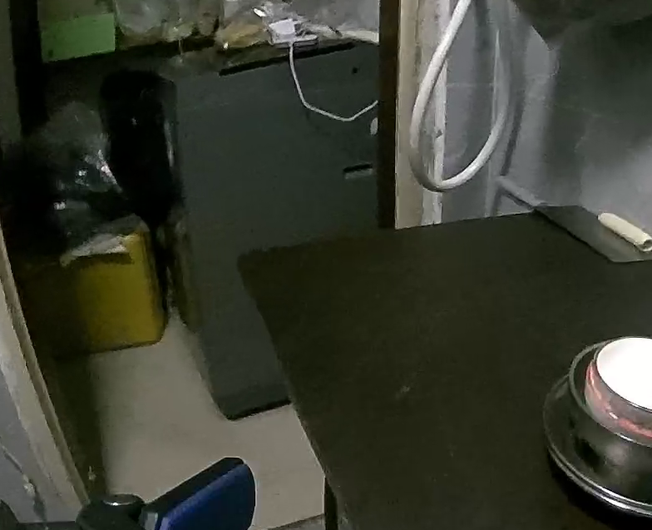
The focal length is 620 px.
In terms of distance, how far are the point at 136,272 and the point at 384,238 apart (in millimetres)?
1225

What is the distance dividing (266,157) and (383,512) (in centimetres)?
105.6

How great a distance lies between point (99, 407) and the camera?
1651 millimetres

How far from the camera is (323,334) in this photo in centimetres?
56.1

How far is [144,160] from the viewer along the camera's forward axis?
1.791 m

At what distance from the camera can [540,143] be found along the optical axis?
89.7 centimetres

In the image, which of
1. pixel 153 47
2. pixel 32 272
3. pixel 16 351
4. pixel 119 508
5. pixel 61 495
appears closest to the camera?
pixel 119 508

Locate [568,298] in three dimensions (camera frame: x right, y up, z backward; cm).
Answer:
(24.5, -3.2, -59.7)

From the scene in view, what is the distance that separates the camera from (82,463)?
1.166 meters

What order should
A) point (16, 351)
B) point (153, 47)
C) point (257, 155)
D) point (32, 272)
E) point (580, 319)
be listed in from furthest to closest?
point (153, 47) > point (32, 272) > point (257, 155) > point (16, 351) > point (580, 319)

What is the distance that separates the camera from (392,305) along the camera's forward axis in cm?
59.9

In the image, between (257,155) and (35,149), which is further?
(35,149)

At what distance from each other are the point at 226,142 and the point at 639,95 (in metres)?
0.853

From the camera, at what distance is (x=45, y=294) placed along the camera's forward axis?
1.723 m

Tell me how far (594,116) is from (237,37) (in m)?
0.929

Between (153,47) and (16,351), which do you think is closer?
(16,351)

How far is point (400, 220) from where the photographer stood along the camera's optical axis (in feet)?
3.631

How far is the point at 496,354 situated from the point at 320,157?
923 millimetres

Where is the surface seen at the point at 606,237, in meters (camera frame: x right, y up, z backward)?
(0.350, 0.038, -0.727)

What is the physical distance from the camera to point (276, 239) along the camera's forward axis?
142.0cm

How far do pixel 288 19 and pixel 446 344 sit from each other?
1126mm

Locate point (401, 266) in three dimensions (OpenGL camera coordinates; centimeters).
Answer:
(8.2, -0.2, -67.8)

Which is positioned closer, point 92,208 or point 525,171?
point 525,171
